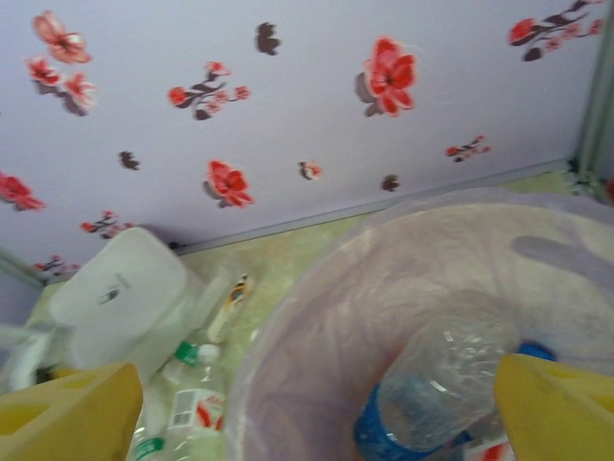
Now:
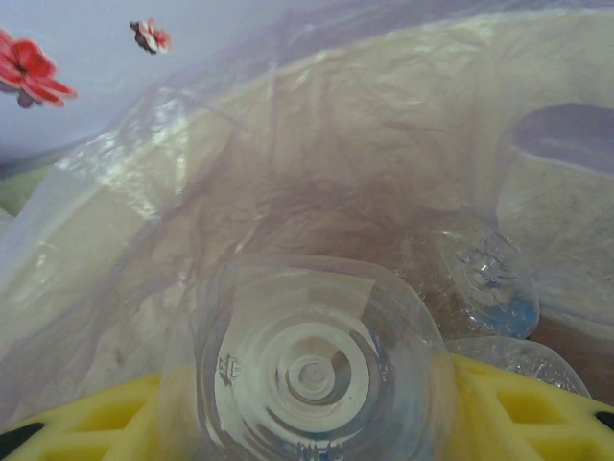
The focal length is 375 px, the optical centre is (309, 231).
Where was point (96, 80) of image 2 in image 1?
[269, 193]
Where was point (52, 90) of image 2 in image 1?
[240, 198]
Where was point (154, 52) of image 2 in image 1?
[310, 178]
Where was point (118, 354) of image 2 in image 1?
[324, 327]
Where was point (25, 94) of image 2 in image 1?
[224, 200]
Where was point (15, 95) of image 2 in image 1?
[219, 200]
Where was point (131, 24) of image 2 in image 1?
[299, 162]
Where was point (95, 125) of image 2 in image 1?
[258, 221]
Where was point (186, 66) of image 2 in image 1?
[328, 188]
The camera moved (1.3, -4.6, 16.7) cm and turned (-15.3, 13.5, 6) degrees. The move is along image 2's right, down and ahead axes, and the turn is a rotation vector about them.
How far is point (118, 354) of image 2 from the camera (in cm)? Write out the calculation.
Same point in image 1: (324, 327)
Lens distortion: small
With the camera's turn undone = (324, 327) rotated by (15.3, -13.5, -6) degrees = (240, 228)
Disparity in y = 228 - 354 = -126 px
Pixels from centre = 228 - 231 = -3 px
Depth = (focal length * move down - pixels from centre * move ahead) / disparity = (375 * (-4.6) - (-3) * 16.7) / (-126) = (-1725 - (-50.1)) / (-126) = -1674.9 / (-126) = 13.3 cm
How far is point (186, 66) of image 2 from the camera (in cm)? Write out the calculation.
Same point in image 1: (328, 188)
Lens distortion: small
With the camera's turn undone = (328, 188) rotated by (15.3, -13.5, -6) degrees = (226, 82)
Disparity in x = 226 - 186 = 40 px
Pixels from centre = 226 - 309 = -83 px
Depth = (focal length * move right - pixels from centre * move ahead) / disparity = (375 * 1.3 - (-83) * 16.7) / 40 = (487.5 - (-1386.1)) / 40 = 1873.6 / 40 = 46.8 cm
